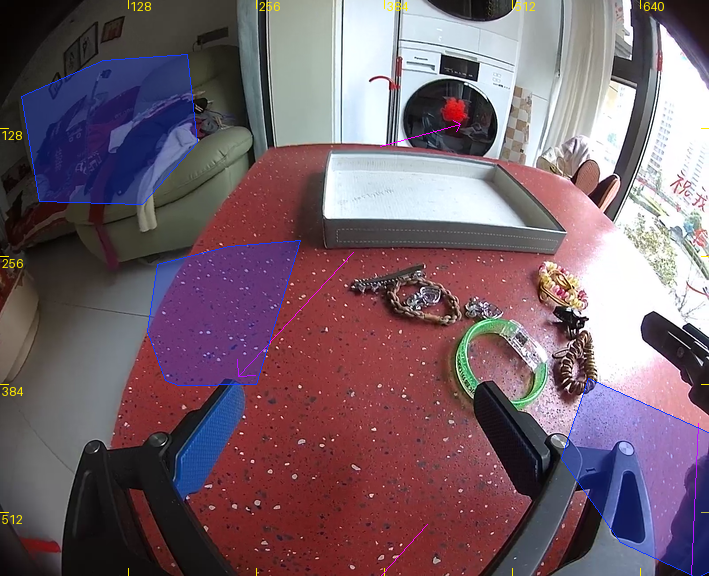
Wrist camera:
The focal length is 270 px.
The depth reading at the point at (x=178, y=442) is 6 cm.
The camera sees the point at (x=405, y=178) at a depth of 38 cm.
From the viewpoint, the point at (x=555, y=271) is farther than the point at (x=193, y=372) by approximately 7 cm.
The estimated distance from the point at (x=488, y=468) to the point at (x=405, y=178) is 38 cm.
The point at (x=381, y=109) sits 111 cm from the camera.
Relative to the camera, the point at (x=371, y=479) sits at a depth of 14 cm.
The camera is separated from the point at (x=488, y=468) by 13 cm.
